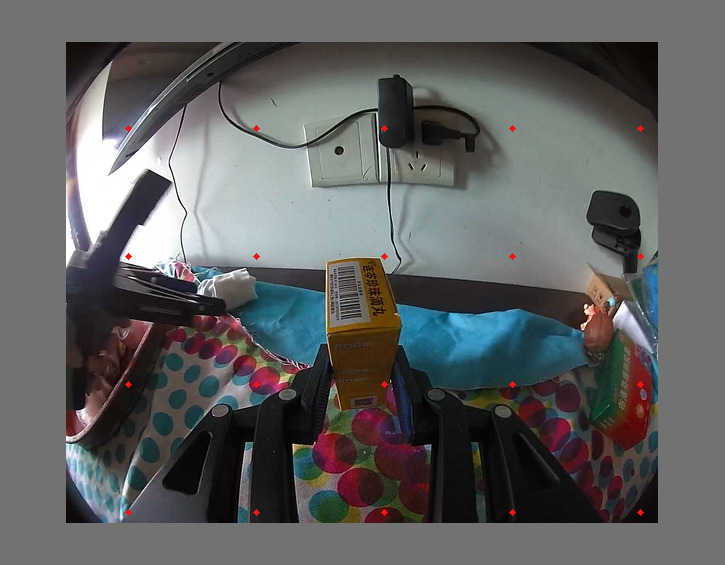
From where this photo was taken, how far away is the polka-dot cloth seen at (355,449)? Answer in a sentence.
The polka-dot cloth seen at (355,449) sits 0.118 m from the camera.
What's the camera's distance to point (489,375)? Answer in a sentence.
The distance from the camera to point (489,375) comes out to 0.141 m.
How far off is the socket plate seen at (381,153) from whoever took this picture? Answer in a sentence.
The socket plate seen at (381,153) sits 0.196 m from the camera.
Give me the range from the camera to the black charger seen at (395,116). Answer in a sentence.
The range from the camera to the black charger seen at (395,116) is 0.137 m.
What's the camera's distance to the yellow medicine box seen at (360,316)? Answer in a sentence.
The scene depth at the yellow medicine box seen at (360,316) is 0.085 m.
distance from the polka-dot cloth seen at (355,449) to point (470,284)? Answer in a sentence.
The direct distance between the polka-dot cloth seen at (355,449) and point (470,284) works out to 0.215 m.
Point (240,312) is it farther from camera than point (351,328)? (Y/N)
Y
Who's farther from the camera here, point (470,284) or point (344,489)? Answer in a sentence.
Ranking point (470,284) and point (344,489) by depth, the farther comes out as point (470,284).
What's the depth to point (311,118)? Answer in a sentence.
The camera is separated from point (311,118) by 0.191 m.
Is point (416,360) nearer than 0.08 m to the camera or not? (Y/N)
N
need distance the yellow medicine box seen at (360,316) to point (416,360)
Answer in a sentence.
Measured in 3D, the distance from the yellow medicine box seen at (360,316) to point (416,360) is 0.105 m.
